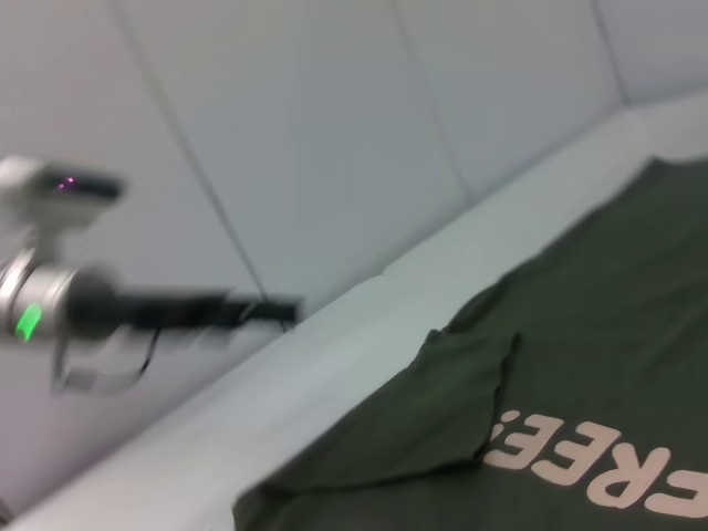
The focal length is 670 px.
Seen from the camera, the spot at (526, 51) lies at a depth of 114.9cm.
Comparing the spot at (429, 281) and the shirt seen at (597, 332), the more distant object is the spot at (429, 281).
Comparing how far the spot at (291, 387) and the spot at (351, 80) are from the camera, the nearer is the spot at (291, 387).
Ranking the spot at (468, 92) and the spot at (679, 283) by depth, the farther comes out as the spot at (468, 92).
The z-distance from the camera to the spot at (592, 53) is 120.8cm.
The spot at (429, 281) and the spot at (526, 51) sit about 53.0cm from each other.
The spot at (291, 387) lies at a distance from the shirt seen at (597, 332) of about 34.8cm.
